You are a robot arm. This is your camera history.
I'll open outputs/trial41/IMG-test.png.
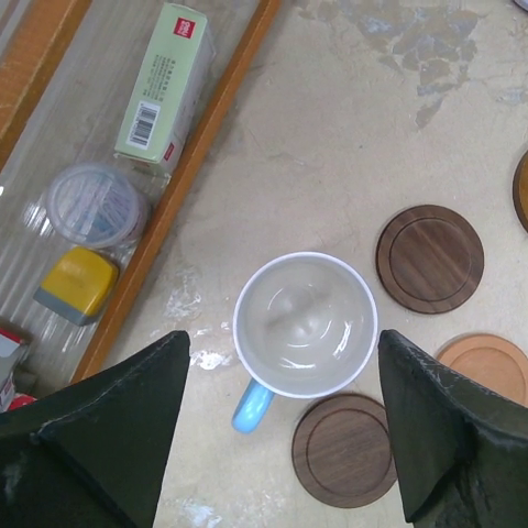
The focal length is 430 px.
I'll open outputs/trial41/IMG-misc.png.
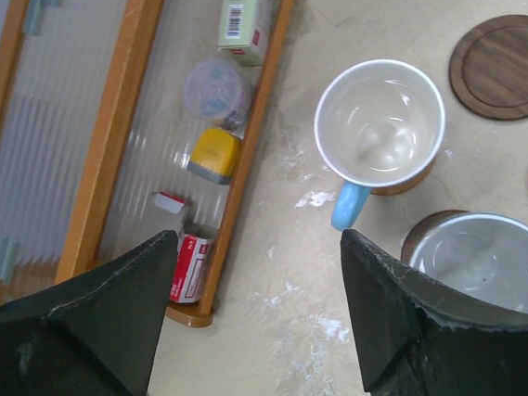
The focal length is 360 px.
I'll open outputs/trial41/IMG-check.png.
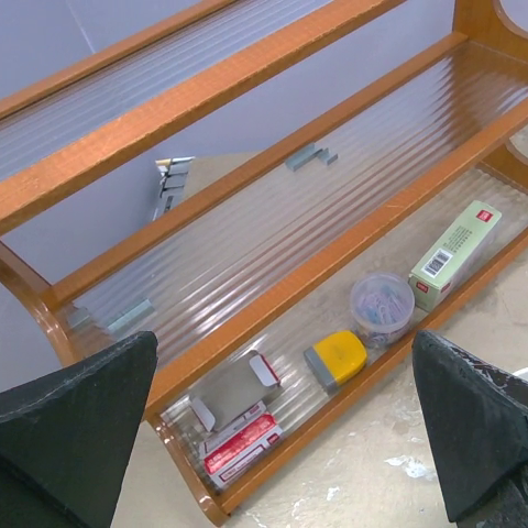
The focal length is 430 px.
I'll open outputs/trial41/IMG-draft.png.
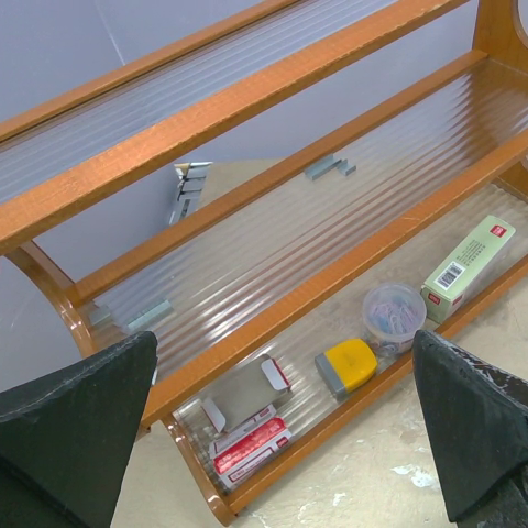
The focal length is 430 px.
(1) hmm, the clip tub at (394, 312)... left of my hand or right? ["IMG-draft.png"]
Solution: Right, no doubt.
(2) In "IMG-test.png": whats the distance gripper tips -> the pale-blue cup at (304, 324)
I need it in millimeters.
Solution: I'd put it at 191 mm.
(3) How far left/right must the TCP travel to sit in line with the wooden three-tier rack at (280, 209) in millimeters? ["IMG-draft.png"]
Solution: Something like 14 mm left.
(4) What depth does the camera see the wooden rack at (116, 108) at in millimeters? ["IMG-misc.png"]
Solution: Maybe 245 mm.
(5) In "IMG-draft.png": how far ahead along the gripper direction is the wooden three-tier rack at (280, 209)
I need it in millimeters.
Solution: Roughly 204 mm.
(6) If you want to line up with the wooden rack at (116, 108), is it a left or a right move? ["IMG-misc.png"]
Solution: Pretty sure it's left.
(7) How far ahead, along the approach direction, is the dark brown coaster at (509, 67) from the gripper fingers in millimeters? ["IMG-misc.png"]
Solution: It's 185 mm.
